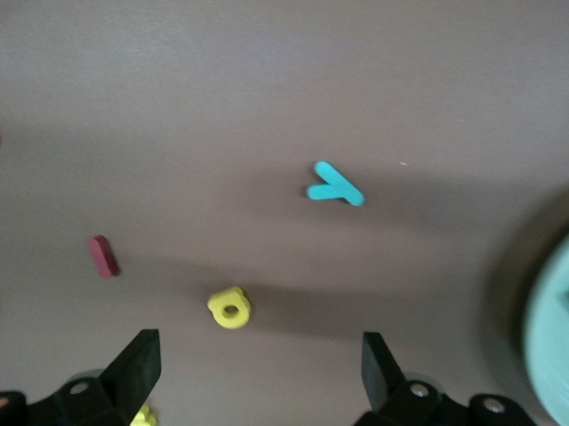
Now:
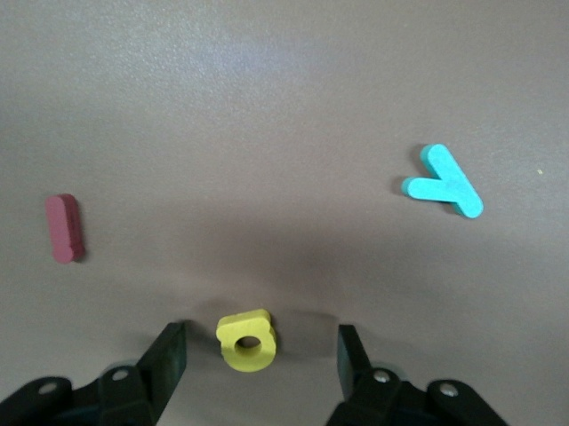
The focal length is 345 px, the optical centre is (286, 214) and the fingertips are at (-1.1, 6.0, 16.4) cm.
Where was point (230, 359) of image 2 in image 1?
[221, 322]
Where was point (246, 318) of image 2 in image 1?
[225, 294]
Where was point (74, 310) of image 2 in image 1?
[119, 306]
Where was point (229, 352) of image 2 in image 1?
[219, 317]
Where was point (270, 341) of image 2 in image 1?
[244, 307]
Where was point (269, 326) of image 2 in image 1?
[242, 297]
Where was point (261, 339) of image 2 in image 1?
[238, 306]
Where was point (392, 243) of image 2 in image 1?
[308, 231]
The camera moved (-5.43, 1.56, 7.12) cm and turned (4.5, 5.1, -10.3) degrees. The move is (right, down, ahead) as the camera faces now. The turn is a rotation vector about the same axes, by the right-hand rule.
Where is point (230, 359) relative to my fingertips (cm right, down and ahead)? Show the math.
Match in image 1: (221, 322)
Lens distortion: small
With the camera's turn undone = (221, 322) rotated by (-4.5, -5.1, 10.3) degrees = (165, 338)
Shift in x = 165 - 230 = -65 px
Pixels from centre = 165 - 286 = -121 px
Depth = (focal length * move right - pixels from centre * move ahead) / shift = (345 * (-5.43) - (-121) * 7.12) / (-65) = (-1873.35 - (-861.52)) / (-65) = -1011.83 / (-65) = 15.6 cm
Right of the camera = (x - centre x) * depth / focal length = (230 - 286) * 15.6 / 345 = -2.5 cm
Down from the camera = (y - centre y) * depth / focal length = (359 - 214) * 15.6 / 345 = 6.6 cm
Offset = (right, down, depth) - fingertips = (-2.5, 6.6, 15.6) - (-1.1, 6.0, 16.4) = (-1.4, 0.6, -0.8) cm
If I closed now, would that point be between the fingertips? yes
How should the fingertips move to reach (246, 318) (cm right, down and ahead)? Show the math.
Match in image 1: (225, 294)
Lens distortion: small
With the camera's turn undone = (225, 294) rotated by (-4.5, -5.1, 10.3) degrees = (175, 309)
Shift in x = 175 - 246 = -71 px
Pixels from centre = 175 - 286 = -111 px
Depth = (focal length * move right - pixels from centre * move ahead) / shift = (345 * (-5.43) - (-111) * 7.12) / (-71) = (-1873.35 - (-790.32)) / (-71) = -1083.03 / (-71) = 15.3 cm
Right of the camera = (x - centre x) * depth / focal length = (246 - 286) * 15.3 / 345 = -1.8 cm
Down from the camera = (y - centre y) * depth / focal length = (318 - 214) * 15.3 / 345 = 4.6 cm
Offset = (right, down, depth) - fingertips = (-1.8, 4.6, 15.3) - (-1.1, 6.0, 16.4) = (-0.7, -1.4, -1.1) cm
If I closed now, would that point be between the fingertips? maybe
